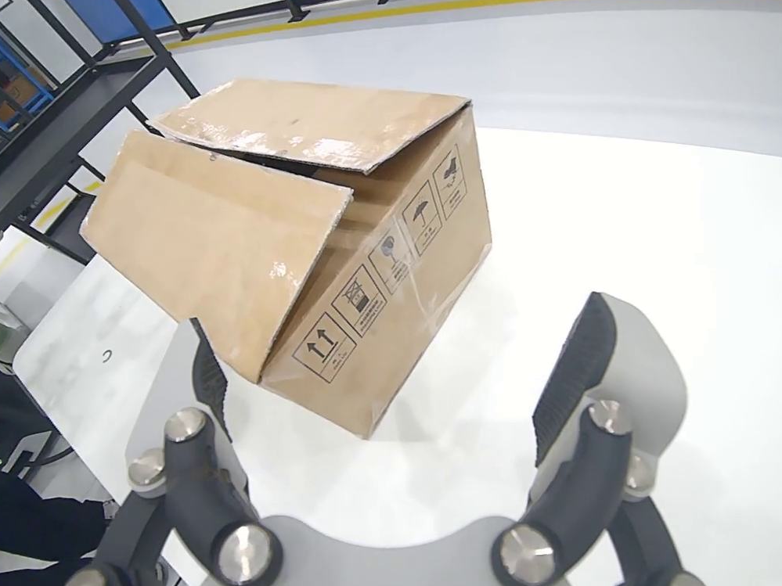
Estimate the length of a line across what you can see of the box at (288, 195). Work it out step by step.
True size ≈ 35.5 cm
Edges: (163, 115), (453, 301)
Size in the image = √((453 − 163)² + (301 − 115)²) = 345 px
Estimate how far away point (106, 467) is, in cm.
39.3
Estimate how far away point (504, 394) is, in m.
0.32
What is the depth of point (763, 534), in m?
0.22
